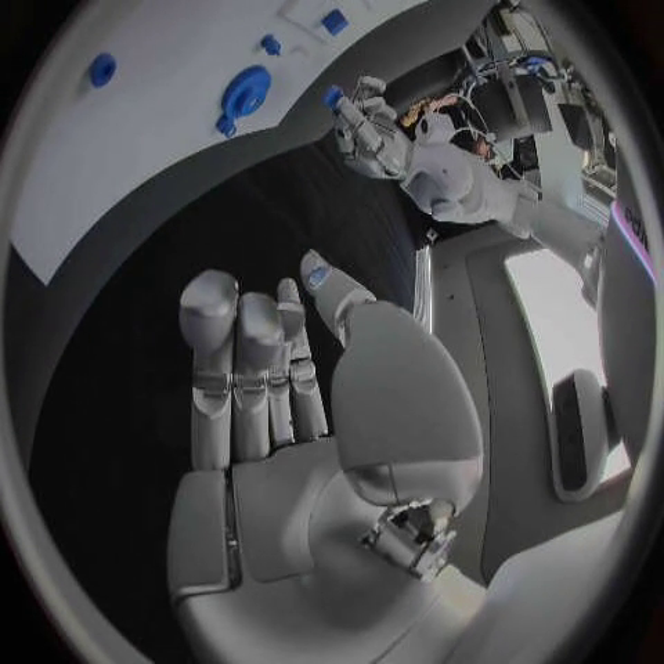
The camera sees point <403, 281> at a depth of 200.9 centimetres.
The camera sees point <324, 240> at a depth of 100.8 centimetres.
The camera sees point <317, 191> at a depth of 98.2 centimetres.
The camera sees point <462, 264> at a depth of 202.4 centimetres.
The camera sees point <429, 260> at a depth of 242.8 centimetres.
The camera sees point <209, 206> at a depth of 52.9 centimetres.
